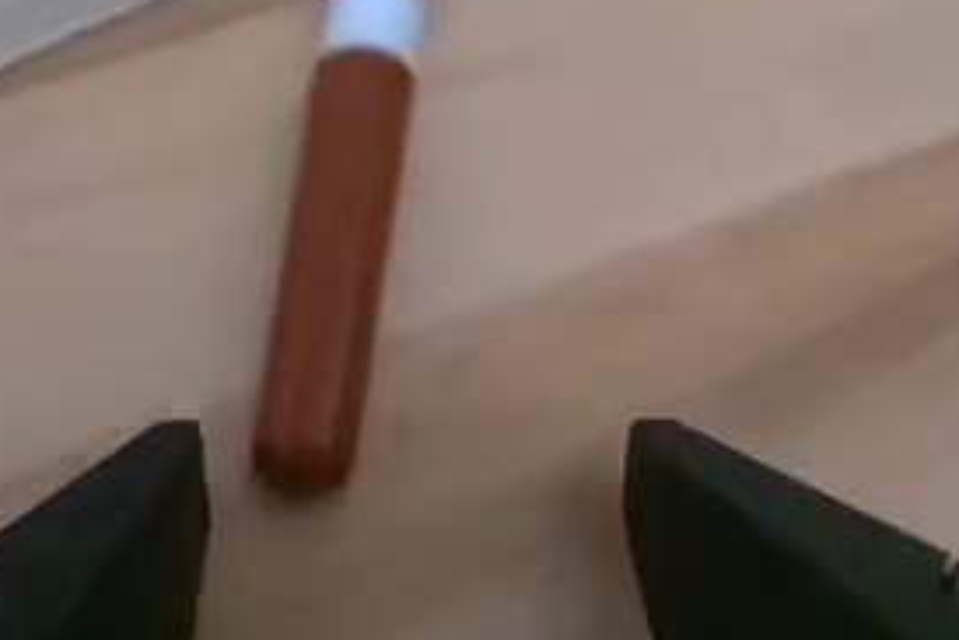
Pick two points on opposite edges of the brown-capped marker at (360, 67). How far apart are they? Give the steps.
Actual size ≈ 1.0 cm
Opposite edges: (320, 61), (417, 77)
Apparent size = √((417 - 320)² + (77 - 61)²) = 98 px
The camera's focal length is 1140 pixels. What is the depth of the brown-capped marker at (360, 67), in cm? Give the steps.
Distance from the camera = focal length × actual size / apparent size = 1140 × 1.0 / 98 = 11.6 cm
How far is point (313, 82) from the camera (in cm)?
12.2
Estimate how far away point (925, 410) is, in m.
0.12
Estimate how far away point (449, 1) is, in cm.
13.6
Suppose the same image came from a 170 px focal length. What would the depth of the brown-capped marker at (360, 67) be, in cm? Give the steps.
Distance from the camera = focal length × actual size / apparent size = 170 × 1.0 / 98 = 1.7 cm
